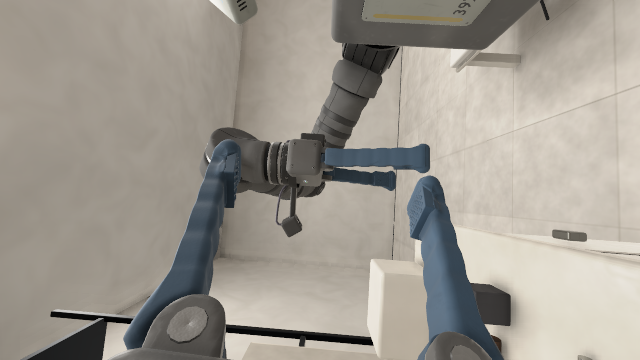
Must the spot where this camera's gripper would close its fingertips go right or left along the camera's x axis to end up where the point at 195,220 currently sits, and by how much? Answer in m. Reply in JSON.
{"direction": "left", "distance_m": 0.057}

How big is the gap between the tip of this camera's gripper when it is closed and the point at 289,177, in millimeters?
160

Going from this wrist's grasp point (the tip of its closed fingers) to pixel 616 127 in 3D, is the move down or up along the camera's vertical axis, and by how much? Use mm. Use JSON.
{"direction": "up", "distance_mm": 236}

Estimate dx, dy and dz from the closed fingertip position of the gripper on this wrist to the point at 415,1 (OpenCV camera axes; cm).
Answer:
(12.0, -23.4, 14.1)

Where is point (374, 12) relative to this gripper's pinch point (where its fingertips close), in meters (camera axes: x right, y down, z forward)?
(0.072, -0.236, 0.165)

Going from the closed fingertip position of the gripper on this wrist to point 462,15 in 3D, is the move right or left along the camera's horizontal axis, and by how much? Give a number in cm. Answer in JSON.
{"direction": "right", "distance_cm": 19.3}

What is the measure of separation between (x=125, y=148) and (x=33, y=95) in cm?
76.1

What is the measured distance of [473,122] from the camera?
85.96 inches

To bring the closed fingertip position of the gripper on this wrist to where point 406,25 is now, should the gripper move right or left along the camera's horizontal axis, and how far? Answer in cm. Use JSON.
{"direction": "right", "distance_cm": 12.6}

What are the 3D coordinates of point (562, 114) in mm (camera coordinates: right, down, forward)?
(1361, -368, 1347)

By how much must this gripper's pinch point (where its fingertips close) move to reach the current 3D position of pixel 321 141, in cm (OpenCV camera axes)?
(-0.4, -5.3, 17.1)

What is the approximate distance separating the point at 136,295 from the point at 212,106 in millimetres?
2736

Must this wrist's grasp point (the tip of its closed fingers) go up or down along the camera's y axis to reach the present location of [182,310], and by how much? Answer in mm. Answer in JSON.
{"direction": "down", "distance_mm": 37}

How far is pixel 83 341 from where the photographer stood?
3.785ft

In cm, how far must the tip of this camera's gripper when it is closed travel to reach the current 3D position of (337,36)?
33.0

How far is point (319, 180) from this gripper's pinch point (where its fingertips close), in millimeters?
179

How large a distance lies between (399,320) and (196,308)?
833 mm

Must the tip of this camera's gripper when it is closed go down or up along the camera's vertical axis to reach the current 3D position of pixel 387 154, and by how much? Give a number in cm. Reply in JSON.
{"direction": "up", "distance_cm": 2.8}

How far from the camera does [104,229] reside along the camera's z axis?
82.55 inches

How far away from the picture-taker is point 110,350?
5.831 feet
